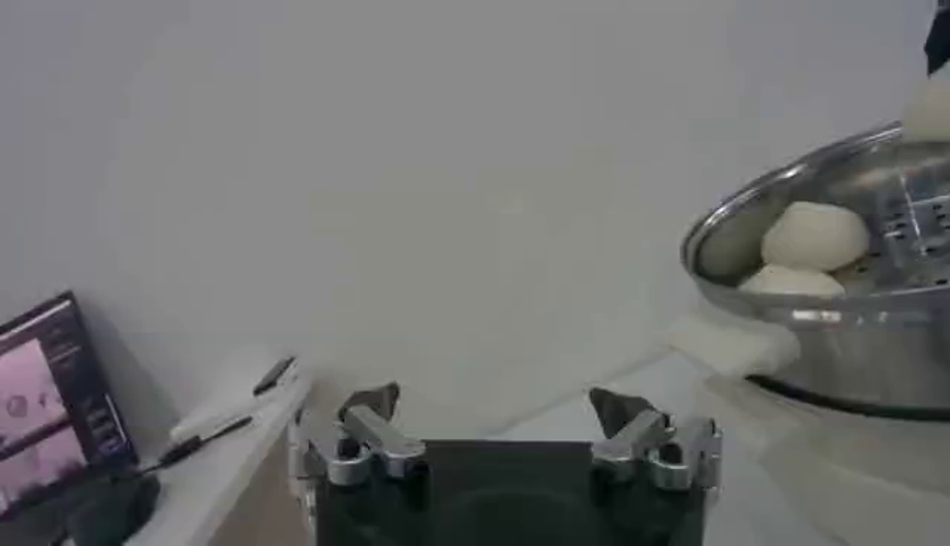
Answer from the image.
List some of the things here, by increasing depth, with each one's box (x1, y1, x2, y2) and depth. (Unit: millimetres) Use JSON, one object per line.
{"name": "metal steamer pot", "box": [681, 125, 950, 421], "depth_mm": 244}
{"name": "white steamed bun", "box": [739, 264, 845, 297], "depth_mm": 376}
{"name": "white steamed bun", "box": [761, 202, 870, 272], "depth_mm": 408}

